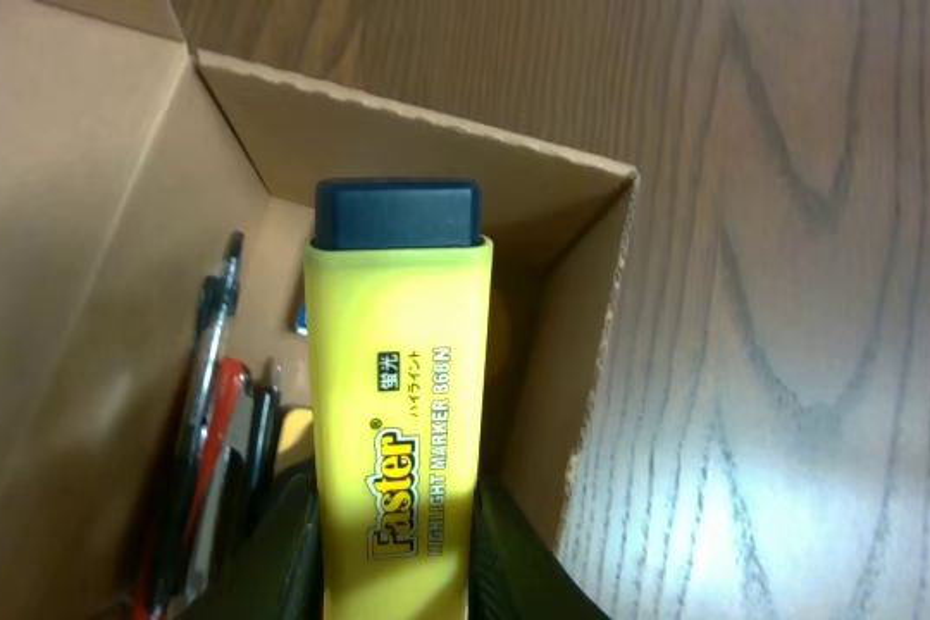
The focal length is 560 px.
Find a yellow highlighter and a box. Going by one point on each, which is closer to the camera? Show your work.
Yellow highlighter: at (396, 257), depth ≈ 7.1 cm
Box: at (64, 148), depth ≈ 15.4 cm
Comparison: 7.1 < 15.4
Answer: yellow highlighter
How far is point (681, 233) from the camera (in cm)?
25.2
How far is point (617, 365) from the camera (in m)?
0.240
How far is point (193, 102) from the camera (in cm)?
17.1
